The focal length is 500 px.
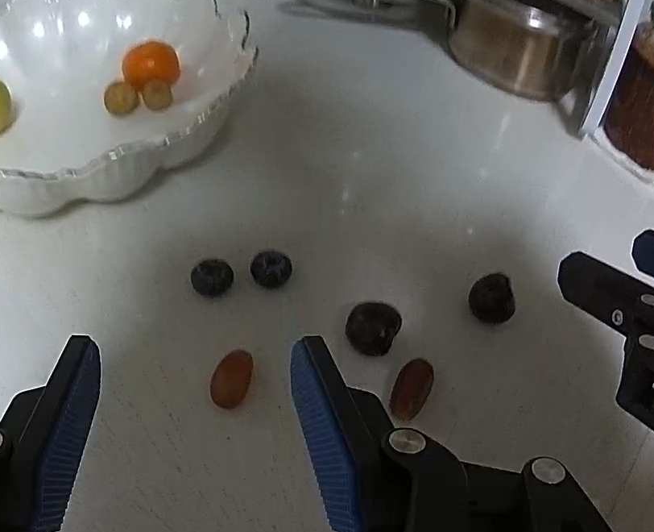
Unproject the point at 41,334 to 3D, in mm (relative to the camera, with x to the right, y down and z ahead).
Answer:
(-146, 39, 225)

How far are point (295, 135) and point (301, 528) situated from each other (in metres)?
0.267

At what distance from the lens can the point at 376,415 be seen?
3.62 inches

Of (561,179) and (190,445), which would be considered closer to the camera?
(190,445)

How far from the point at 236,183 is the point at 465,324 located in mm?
170

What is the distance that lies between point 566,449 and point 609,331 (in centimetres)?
9.2

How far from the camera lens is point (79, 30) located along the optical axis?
36.8cm

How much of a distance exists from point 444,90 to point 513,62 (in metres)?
0.079

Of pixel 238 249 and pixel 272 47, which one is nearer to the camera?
pixel 238 249

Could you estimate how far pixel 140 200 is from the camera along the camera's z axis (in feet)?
0.968

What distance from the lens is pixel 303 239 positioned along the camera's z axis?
29.6 cm

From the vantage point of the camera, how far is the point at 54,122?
321mm

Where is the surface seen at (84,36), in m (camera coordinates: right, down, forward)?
(-0.210, -0.208, 0.371)

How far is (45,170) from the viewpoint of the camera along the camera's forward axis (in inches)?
11.39

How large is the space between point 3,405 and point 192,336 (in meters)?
0.104

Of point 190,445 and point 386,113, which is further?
point 386,113

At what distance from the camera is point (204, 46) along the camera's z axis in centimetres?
35.5

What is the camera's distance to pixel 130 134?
0.320 m

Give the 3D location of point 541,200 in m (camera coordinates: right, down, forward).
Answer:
(0.169, -0.045, 0.357)

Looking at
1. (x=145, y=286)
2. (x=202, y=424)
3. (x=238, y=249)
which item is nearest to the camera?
(x=202, y=424)

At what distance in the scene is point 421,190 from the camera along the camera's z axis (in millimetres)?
341

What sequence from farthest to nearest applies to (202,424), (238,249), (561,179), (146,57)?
(561,179) → (146,57) → (238,249) → (202,424)

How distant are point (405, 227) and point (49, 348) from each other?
22.3cm
